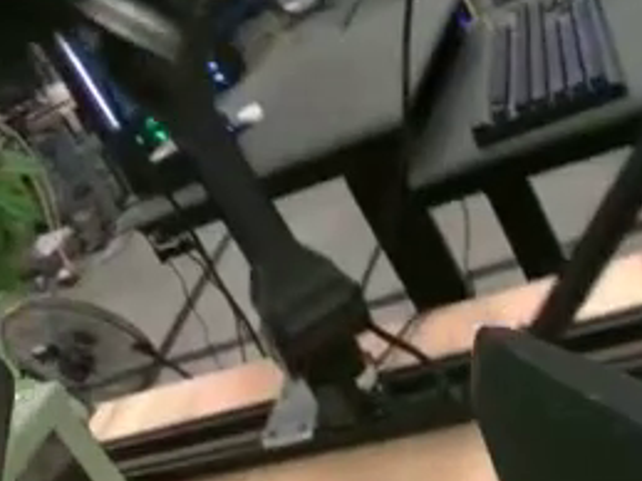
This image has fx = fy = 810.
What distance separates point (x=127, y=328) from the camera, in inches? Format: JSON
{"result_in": 102.9}
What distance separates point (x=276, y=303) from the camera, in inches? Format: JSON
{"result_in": 25.9}
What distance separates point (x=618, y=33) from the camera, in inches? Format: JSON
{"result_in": 40.4}
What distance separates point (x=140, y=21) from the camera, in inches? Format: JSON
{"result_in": 9.1}
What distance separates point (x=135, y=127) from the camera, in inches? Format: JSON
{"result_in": 41.7}
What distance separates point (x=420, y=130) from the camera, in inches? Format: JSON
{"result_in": 41.2}
